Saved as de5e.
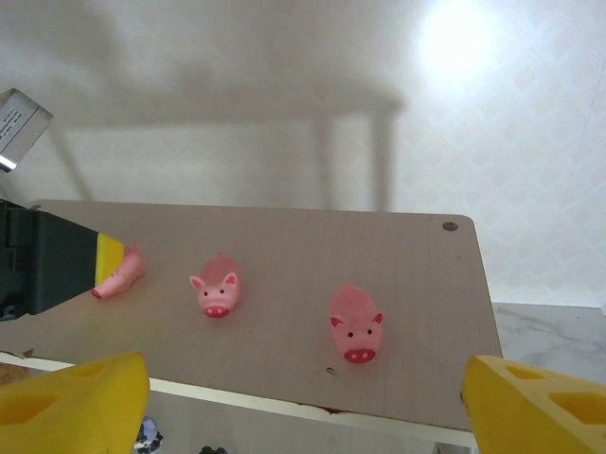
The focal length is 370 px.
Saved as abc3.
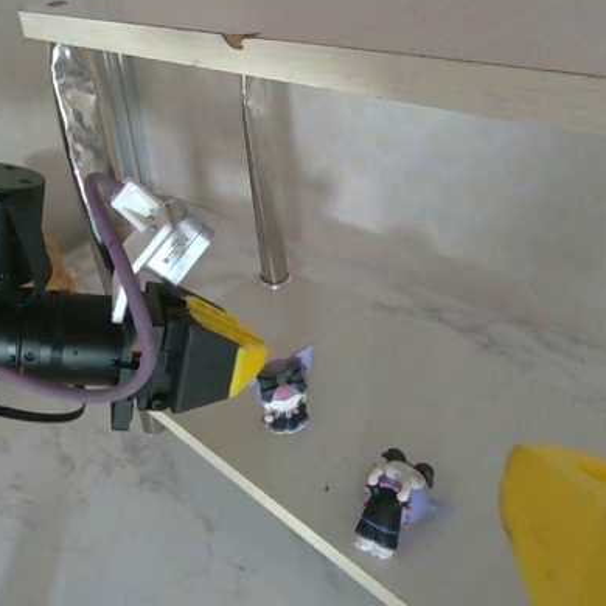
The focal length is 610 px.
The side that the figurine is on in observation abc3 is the right.
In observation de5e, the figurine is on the left.
